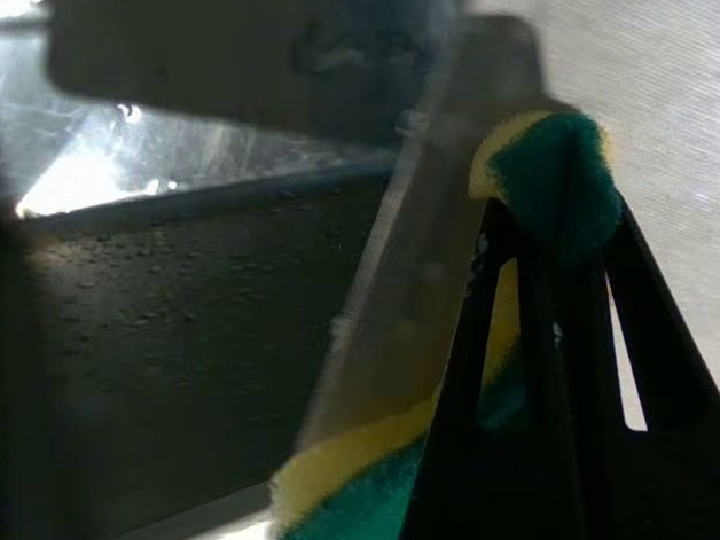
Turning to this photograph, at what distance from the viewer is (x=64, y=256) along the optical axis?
0.379 m

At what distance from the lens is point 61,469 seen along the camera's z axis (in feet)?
0.887

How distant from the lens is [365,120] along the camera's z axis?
44.5 centimetres

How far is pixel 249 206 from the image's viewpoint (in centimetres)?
42.1

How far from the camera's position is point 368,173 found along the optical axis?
449mm
